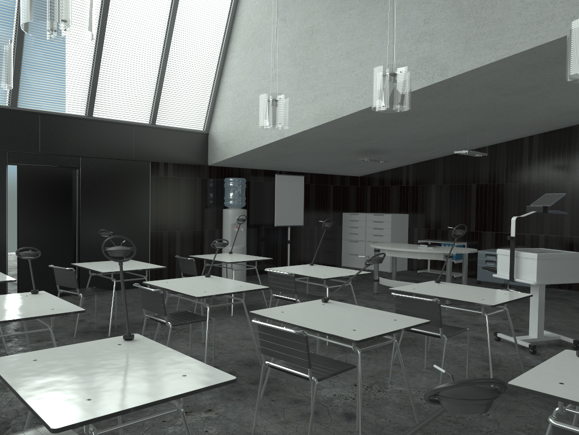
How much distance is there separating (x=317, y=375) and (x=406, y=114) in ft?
15.0

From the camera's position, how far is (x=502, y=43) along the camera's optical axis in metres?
4.87

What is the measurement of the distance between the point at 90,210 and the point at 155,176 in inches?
45.4

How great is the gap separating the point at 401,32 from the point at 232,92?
10.6ft

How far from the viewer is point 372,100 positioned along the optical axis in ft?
15.3

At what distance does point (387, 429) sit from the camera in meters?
3.06

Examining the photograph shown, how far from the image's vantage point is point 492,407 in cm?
339

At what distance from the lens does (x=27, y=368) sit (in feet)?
6.85

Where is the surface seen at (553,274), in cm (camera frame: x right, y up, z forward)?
(241, -53, 459)

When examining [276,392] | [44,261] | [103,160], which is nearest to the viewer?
[276,392]

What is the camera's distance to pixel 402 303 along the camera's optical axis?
148 inches

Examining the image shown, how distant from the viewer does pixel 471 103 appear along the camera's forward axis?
628 cm

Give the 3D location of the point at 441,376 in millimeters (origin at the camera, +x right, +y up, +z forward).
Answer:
(1079, -1127, 3564)

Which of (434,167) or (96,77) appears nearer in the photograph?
(96,77)

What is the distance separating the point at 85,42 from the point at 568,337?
5209 millimetres

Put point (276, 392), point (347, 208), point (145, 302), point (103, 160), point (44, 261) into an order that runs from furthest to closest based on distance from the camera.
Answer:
point (347, 208), point (103, 160), point (44, 261), point (145, 302), point (276, 392)

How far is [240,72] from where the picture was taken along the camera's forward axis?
7950mm

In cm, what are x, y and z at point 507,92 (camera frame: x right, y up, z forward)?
(260, 149, 597)

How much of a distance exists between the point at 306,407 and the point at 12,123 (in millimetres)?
5506

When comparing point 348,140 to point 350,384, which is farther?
point 348,140

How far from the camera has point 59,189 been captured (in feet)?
22.8

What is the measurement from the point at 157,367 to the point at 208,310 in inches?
70.6

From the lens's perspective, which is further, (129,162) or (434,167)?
(434,167)
